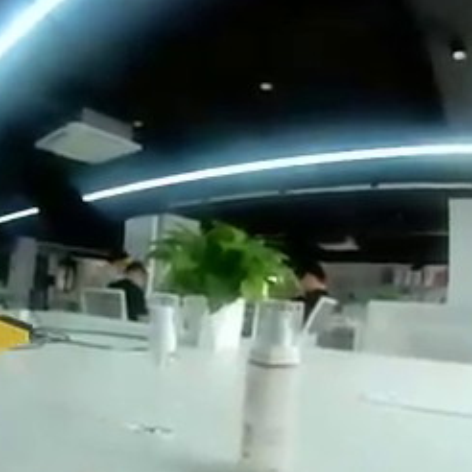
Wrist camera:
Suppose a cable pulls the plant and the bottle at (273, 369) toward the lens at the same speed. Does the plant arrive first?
No
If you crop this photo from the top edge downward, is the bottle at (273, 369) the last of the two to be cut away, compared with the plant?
Yes
